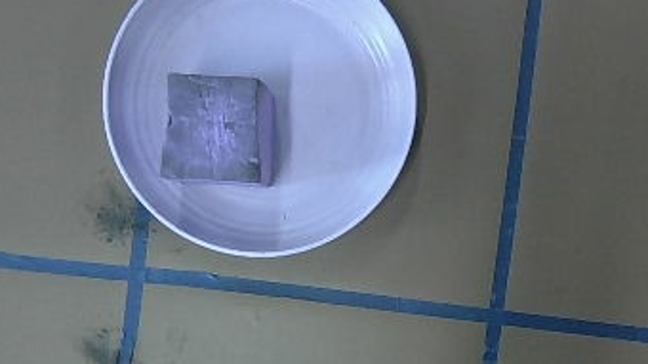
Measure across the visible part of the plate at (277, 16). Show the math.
Actual span ≈ 19.8 cm
Edge pixels: (103, 101), (414, 101)
Span in the image = 414 − 103 = 311 px
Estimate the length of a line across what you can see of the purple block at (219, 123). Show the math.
Actual span ≈ 6.1 cm
Edge pixels: (216, 180), (222, 77)
Span in the image = √((222 − 216)² + (180 − 77)²) = 103 px
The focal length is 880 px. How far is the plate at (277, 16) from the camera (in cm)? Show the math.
Depth = focal length × actual span ÷ span in the image = 880 × 19.8 ÷ 311 = 56.0 cm
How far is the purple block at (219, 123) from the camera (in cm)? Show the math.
Depth = focal length × actual span ÷ span in the image = 880 × 6.1 ÷ 103 = 52.1 cm
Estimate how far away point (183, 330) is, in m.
0.585
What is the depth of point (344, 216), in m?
0.572
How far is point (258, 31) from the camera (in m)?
0.582
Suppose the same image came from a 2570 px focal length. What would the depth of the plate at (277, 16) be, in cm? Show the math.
Depth = focal length × actual span ÷ span in the image = 2570 × 19.8 ÷ 311 = 163.6 cm
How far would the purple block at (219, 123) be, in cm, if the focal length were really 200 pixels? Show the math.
Depth = focal length × actual span ÷ span in the image = 200 × 6.1 ÷ 103 = 11.8 cm
